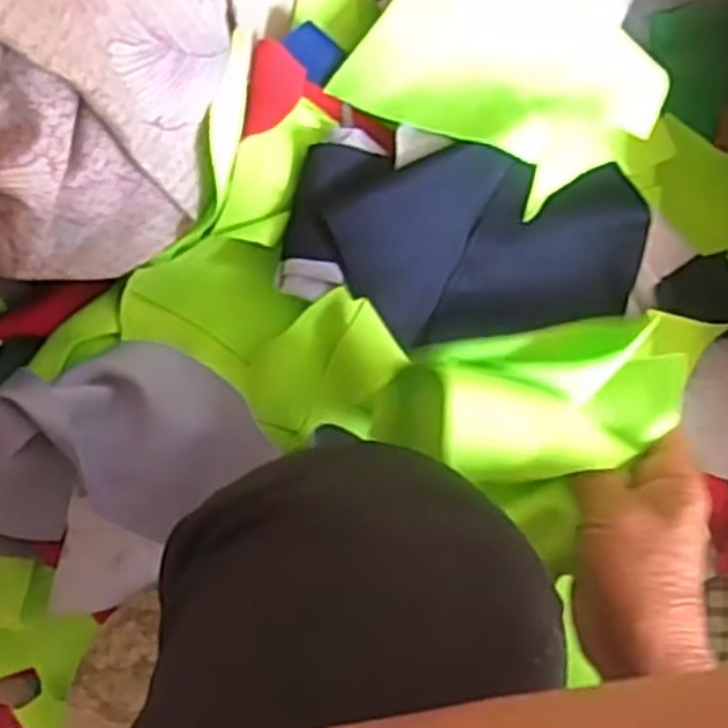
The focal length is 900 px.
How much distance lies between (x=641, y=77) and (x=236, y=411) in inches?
12.86

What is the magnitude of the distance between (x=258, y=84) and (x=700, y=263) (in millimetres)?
322

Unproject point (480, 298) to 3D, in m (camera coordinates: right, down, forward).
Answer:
(0.071, -0.040, 0.551)

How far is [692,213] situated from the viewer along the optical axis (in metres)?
0.67

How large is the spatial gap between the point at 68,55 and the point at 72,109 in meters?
0.03

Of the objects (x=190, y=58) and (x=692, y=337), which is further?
(x=692, y=337)

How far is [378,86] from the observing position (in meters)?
0.54

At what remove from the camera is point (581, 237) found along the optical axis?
56.5 centimetres

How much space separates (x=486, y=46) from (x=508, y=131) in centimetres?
5.2

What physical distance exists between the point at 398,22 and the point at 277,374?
0.22m

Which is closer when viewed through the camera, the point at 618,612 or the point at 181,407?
the point at 618,612

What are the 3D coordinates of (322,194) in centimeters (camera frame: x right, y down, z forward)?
(-2.3, -9.4, 50.9)

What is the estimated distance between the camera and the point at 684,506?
38.2 centimetres

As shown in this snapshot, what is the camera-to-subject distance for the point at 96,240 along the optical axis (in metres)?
0.47

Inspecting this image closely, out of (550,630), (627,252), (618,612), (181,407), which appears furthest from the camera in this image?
(627,252)

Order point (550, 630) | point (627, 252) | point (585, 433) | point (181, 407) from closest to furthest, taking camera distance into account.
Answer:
point (550, 630) < point (585, 433) < point (181, 407) < point (627, 252)

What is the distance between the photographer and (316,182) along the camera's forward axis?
512 mm

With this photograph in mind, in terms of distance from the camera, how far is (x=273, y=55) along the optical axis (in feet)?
1.70

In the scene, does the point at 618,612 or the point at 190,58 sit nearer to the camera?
the point at 618,612

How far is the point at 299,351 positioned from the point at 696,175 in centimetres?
33.4

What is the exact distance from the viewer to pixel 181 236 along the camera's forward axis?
482 mm

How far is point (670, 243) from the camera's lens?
0.62 m

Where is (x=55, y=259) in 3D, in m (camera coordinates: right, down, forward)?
(-0.156, -0.053, 0.468)
